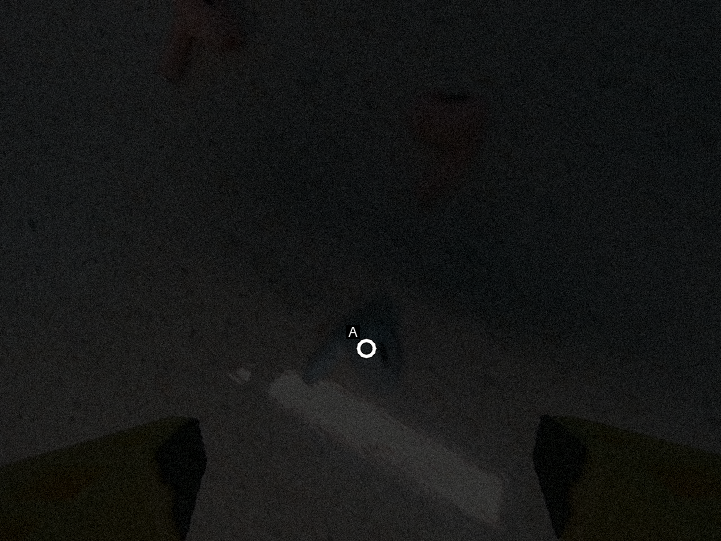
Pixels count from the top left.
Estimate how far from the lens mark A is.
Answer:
about 0.126 m
